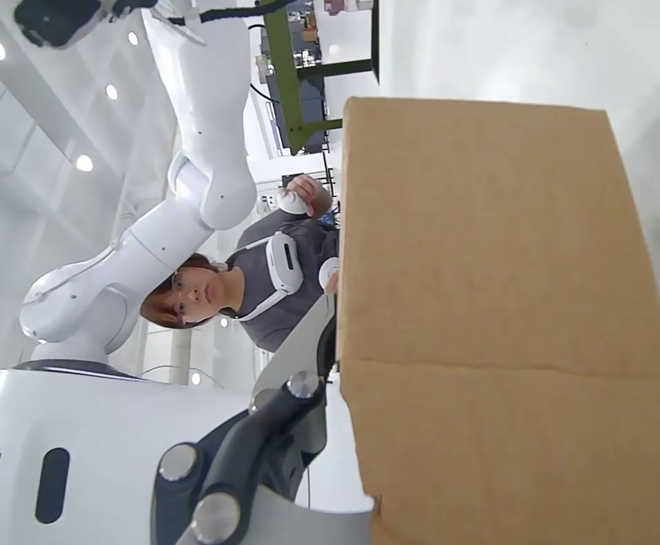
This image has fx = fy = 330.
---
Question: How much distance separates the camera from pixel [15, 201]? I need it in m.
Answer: 3.925 m

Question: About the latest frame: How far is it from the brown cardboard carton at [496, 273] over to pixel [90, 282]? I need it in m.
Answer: 0.553 m

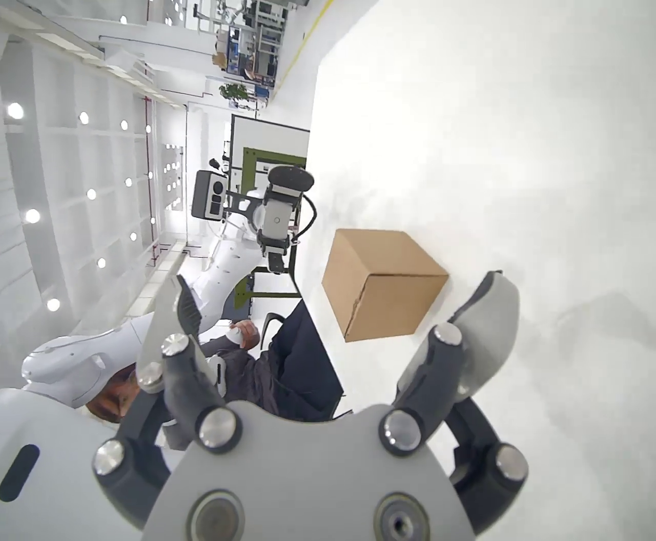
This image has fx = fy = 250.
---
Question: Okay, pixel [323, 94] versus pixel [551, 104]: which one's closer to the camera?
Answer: pixel [551, 104]

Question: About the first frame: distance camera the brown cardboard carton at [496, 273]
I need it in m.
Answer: 0.070 m

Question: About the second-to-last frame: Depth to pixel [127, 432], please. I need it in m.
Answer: 0.367 m

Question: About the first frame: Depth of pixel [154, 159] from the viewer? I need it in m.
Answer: 5.897 m

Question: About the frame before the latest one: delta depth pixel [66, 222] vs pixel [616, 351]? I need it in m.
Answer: 4.325 m

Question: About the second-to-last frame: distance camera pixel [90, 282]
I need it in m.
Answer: 0.474 m

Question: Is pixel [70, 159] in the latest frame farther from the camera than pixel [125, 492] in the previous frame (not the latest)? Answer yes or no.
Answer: yes

